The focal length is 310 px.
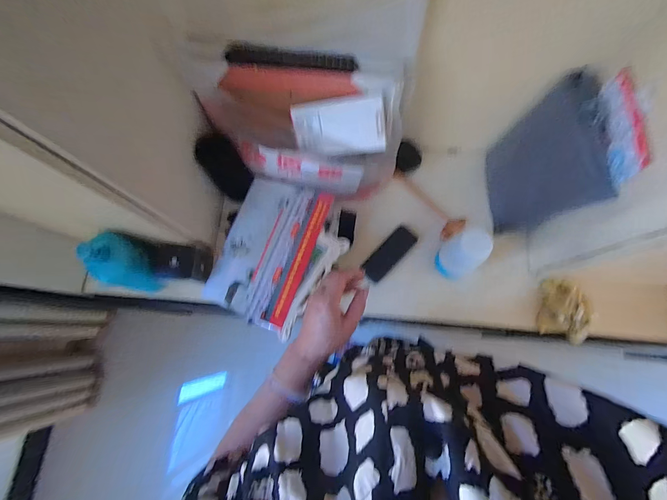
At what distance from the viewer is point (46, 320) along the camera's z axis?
846 mm

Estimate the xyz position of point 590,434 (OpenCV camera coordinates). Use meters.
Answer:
(0.140, 0.101, 0.167)

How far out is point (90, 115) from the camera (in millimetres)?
410

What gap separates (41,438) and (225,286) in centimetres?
117.3

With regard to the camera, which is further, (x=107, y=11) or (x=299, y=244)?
(x=299, y=244)

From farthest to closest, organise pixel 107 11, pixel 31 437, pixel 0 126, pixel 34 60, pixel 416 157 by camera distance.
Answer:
pixel 31 437, pixel 416 157, pixel 107 11, pixel 34 60, pixel 0 126

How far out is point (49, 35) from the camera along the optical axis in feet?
1.173

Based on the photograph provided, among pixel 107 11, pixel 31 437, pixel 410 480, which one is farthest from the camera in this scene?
pixel 31 437

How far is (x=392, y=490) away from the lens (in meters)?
0.166

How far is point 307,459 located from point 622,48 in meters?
0.704

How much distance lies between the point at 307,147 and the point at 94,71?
1.118 ft

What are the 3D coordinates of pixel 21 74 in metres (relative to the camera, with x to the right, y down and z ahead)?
(-0.340, -0.191, 0.333)

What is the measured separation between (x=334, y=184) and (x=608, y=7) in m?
0.514

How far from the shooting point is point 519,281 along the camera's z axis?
0.713 metres

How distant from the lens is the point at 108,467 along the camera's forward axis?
140.8cm

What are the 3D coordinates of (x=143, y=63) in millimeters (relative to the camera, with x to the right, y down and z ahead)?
(-295, -291, 476)

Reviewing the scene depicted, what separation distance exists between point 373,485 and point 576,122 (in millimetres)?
654

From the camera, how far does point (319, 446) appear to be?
0.675 feet

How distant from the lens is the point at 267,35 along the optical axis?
1.703 ft

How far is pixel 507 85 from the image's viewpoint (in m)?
0.656

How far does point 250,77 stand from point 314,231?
0.311 meters

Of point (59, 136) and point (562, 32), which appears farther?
point (562, 32)

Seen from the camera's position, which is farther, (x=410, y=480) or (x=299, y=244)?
(x=299, y=244)
